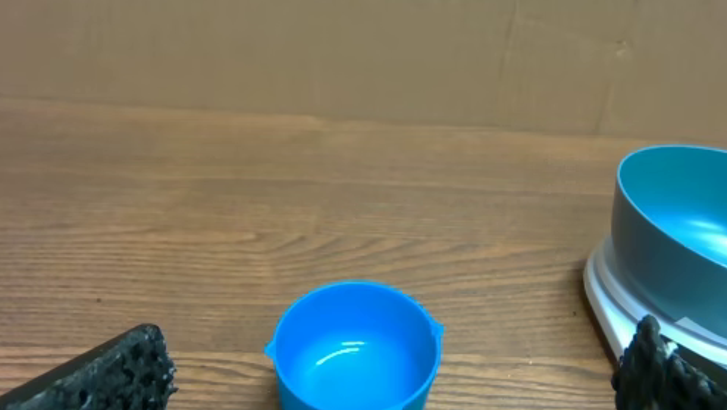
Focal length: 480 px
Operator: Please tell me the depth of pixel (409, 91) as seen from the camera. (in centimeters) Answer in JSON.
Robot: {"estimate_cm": 59.7}
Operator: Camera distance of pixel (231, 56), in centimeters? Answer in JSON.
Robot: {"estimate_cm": 58.2}
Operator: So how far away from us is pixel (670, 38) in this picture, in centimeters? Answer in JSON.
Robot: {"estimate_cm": 54.9}
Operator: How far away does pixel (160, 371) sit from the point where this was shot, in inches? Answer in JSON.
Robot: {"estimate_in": 3.9}
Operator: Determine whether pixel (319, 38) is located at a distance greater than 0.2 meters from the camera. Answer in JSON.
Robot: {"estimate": true}
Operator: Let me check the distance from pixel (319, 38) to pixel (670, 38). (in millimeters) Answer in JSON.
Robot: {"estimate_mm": 433}
